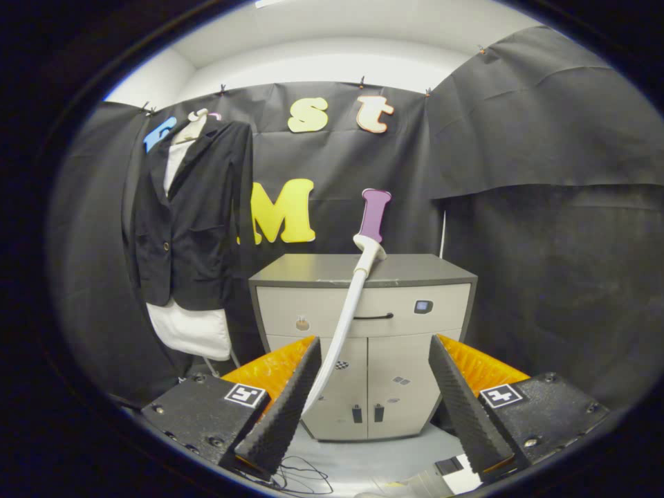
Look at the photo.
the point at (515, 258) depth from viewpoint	48 centimetres
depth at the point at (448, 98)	65 centimetres
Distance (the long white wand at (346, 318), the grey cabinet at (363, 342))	12 centimetres
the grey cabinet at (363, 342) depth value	47 centimetres
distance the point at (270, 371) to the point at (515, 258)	67 centimetres
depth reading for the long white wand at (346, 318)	41 centimetres
